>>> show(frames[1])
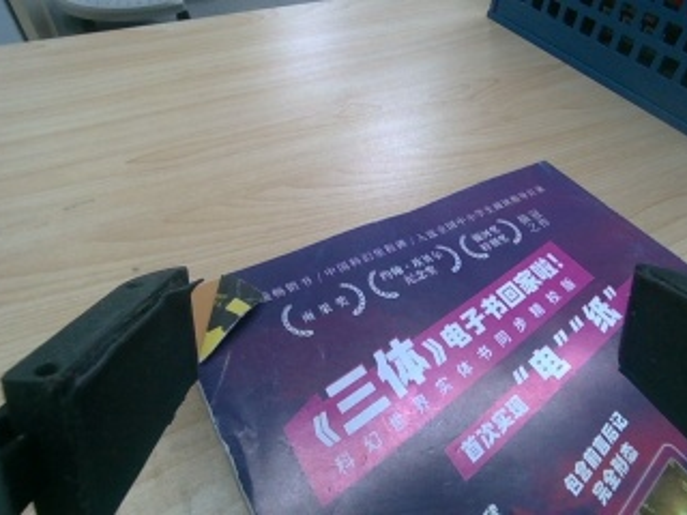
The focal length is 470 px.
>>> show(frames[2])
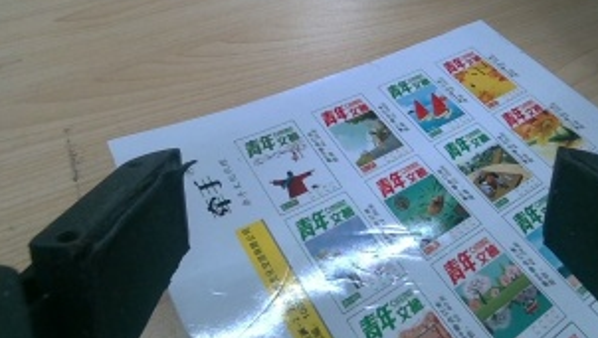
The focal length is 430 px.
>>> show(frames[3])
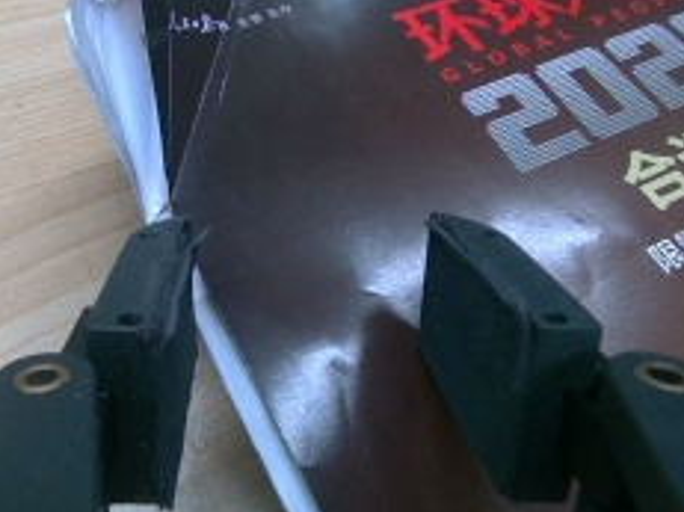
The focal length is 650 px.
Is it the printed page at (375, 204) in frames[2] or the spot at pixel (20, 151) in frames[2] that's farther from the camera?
the spot at pixel (20, 151) in frames[2]
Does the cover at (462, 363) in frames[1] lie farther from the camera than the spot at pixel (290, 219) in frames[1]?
no
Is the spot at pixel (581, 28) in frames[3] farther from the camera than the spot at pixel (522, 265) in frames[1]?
no
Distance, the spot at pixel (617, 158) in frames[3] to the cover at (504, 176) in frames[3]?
2.2cm
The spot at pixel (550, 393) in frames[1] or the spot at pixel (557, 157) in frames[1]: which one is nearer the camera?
the spot at pixel (550, 393) in frames[1]
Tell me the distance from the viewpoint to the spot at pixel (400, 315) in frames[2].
12.8cm
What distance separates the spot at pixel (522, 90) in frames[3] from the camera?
13.4cm
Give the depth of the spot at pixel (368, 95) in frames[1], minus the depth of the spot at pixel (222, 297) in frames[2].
18.5cm
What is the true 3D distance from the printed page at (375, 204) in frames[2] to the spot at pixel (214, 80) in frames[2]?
10.4cm
